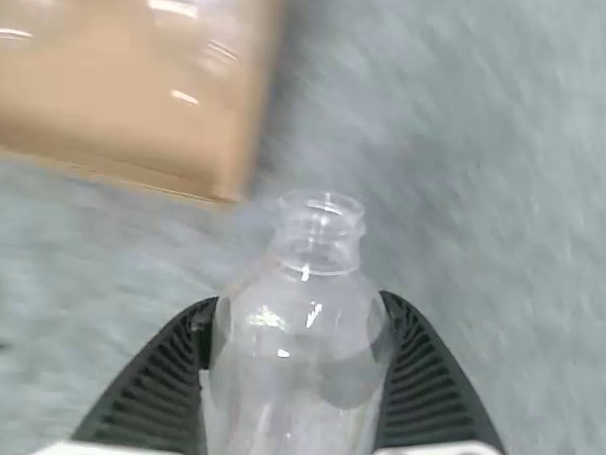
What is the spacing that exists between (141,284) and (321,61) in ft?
0.488

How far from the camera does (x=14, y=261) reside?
0.736 feet

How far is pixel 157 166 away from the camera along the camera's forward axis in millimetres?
234

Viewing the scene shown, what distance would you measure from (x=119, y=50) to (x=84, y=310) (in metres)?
0.129

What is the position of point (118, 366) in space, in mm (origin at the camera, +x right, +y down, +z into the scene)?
(-90, 68, 230)

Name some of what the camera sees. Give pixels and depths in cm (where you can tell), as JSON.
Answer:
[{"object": "box", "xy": [126, 79], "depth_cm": 23.6}, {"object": "clear open-necked bottle", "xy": [301, 327]}]

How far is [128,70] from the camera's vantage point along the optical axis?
0.236 m

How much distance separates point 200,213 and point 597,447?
0.895ft

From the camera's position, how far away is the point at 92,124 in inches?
9.34

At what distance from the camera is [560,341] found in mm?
269

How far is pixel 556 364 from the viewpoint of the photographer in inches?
10.58

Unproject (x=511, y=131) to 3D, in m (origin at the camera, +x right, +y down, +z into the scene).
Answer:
(0.121, -0.056, 0.266)

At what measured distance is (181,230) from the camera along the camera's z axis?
23.6 cm

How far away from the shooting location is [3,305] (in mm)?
223

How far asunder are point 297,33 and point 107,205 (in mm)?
132
